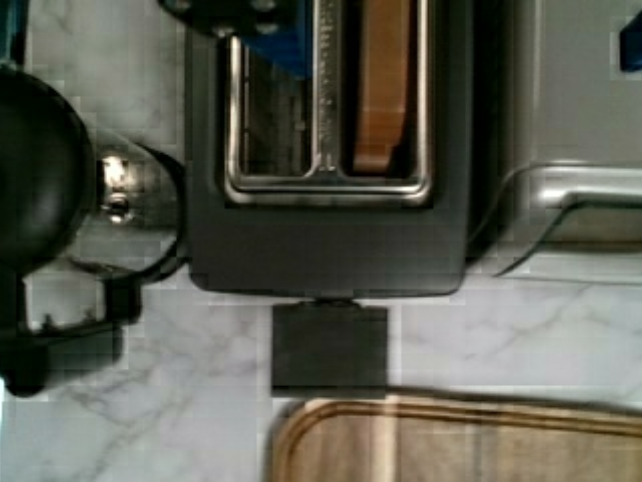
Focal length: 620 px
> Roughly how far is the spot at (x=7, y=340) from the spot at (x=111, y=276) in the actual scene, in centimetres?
about 11.4 cm
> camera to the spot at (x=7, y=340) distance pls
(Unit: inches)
about 11.4 in
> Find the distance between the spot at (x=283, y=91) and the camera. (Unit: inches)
about 16.7 in
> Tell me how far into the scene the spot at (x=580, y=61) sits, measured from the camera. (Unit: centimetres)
about 25.7 cm
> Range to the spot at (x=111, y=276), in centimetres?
about 40.1 cm
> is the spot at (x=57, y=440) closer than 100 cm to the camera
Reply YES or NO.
YES
